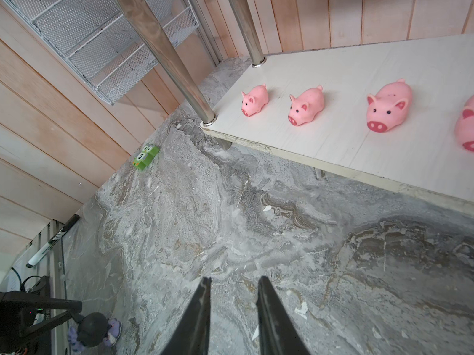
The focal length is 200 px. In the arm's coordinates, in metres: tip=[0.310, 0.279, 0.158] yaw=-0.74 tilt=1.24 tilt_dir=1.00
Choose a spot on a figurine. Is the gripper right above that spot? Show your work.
Figurine: at (388, 105)
Where the gripper would land: (303, 330)
Error right in the image ≈ 0.129 m
Error up in the image ≈ 0.139 m
Image right, in the arm's axes = (cos(yaw), sin(yaw)) = (cos(-0.74), sin(-0.74)) = (0.738, -0.674)
Image up, in the arm's axes = (-sin(yaw), cos(yaw)) = (0.674, 0.738)
Move = error right · image right + error up · image up = 0.129 · (0.738, -0.674) + 0.139 · (0.674, 0.738) = (0.189, 0.016) m
Goal = tip + move = (0.310, 0.279) + (0.189, 0.016) = (0.499, 0.295) m
Length of the move = √(0.189² + 0.016²) = 0.190 m
Lined up (within 0.02 m)? 0.190 ≥ 0.02, so no
